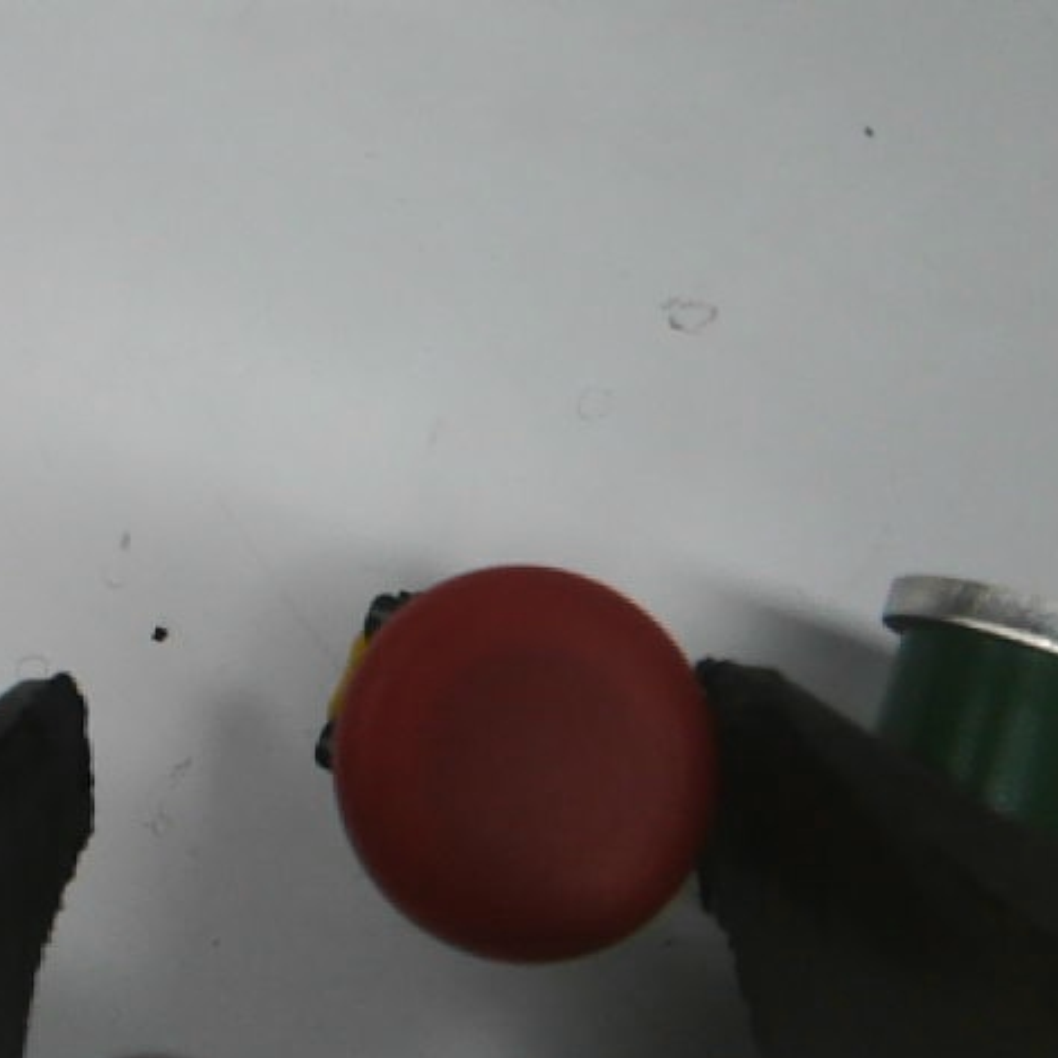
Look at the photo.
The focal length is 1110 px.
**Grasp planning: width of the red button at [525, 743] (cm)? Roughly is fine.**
4 centimeters

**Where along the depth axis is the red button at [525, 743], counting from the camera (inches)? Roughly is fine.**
4 inches

